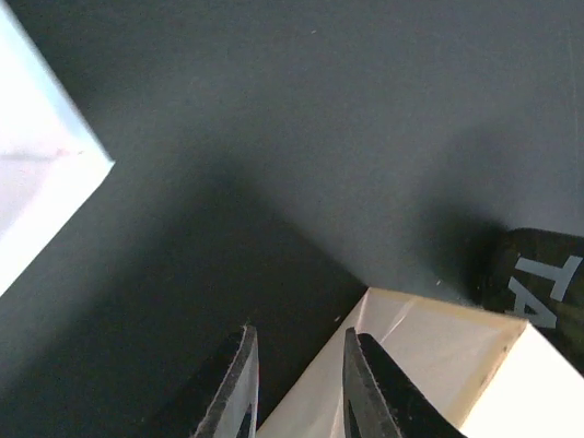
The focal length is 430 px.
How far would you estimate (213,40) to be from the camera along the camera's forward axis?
142 millimetres

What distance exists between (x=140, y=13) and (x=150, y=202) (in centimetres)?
5.9

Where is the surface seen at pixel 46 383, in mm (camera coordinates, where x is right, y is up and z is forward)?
(-81, -54, 143)

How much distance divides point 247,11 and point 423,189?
12.9 cm

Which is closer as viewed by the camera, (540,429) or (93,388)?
(540,429)

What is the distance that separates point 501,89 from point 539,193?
0.326 feet

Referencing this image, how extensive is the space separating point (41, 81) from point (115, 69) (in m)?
0.027

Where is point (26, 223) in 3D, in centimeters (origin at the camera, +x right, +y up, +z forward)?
(-6.6, -0.1, 10.8)

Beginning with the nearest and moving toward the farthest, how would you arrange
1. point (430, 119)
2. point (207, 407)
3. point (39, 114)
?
point (207, 407), point (39, 114), point (430, 119)

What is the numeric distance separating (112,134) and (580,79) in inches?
12.18

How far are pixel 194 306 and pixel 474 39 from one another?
0.619ft

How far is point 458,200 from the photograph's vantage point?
0.245 meters

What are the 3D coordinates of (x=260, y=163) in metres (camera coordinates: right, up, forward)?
(-0.012, 0.022, 0.166)

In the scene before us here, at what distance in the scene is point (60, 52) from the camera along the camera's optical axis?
0.392 ft

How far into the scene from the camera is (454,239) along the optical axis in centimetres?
25.3

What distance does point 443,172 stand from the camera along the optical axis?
23.0 cm

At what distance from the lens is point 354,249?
208mm

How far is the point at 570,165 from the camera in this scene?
1.031 ft

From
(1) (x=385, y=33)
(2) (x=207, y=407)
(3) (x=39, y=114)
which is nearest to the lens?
(2) (x=207, y=407)

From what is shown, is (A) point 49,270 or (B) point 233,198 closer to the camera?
(A) point 49,270

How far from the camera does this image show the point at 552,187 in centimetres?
30.8

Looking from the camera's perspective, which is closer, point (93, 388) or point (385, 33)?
point (93, 388)

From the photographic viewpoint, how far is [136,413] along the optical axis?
0.541ft
